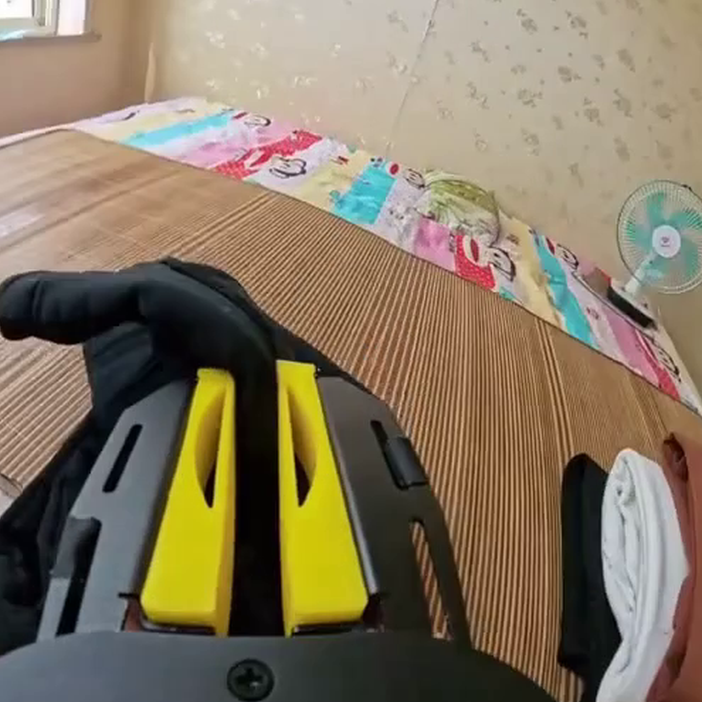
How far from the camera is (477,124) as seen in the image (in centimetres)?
135.2

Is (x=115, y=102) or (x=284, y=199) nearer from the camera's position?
(x=284, y=199)

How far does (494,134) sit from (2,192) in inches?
61.20

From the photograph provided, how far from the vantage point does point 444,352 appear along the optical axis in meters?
0.676

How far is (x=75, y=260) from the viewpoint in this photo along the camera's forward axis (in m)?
0.516

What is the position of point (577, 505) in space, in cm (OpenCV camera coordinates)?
(32.7, 20.3, 49.7)

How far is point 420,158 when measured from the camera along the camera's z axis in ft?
4.824

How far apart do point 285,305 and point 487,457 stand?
37.0 cm

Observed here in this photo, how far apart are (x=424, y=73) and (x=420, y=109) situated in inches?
5.61

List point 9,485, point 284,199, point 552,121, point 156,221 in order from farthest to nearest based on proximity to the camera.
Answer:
1. point 552,121
2. point 284,199
3. point 156,221
4. point 9,485

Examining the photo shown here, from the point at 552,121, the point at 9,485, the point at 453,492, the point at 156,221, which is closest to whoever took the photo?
the point at 9,485

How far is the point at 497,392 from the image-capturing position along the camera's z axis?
2.143ft

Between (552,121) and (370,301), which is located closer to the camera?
(370,301)

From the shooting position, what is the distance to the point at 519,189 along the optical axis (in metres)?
1.437

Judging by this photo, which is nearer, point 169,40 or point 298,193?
point 298,193

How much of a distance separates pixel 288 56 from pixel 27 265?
1.388m

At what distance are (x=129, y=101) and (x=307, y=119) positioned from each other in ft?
2.950

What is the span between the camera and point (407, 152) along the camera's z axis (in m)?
1.470

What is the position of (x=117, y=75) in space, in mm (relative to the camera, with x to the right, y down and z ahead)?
(-985, -1310, 1369)

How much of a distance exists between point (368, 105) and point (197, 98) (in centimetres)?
75.0

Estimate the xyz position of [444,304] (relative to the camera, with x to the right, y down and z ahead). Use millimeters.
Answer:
(190, -94, 803)

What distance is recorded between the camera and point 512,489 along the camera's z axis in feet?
1.666

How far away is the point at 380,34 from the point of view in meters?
1.238
